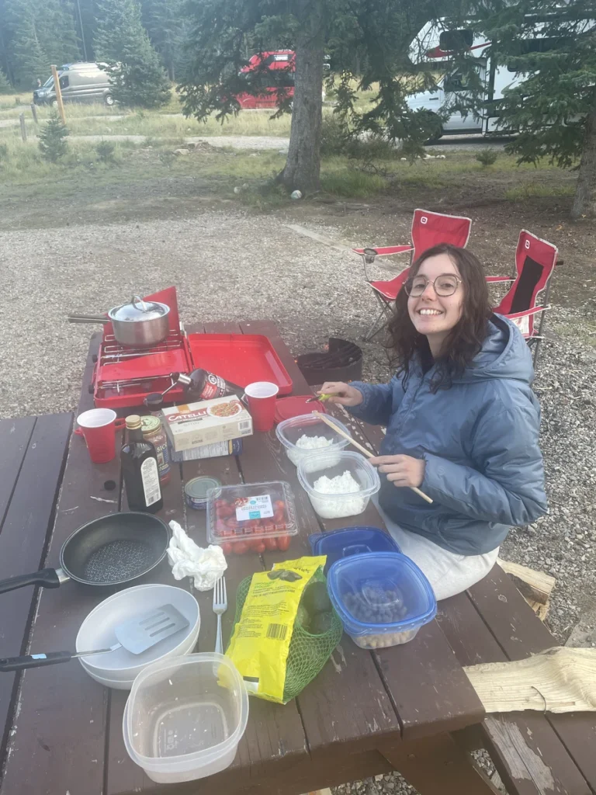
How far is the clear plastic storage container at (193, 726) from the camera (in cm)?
117.9
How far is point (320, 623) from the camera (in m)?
1.368
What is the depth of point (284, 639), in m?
1.281
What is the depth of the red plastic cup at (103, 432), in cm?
203.1
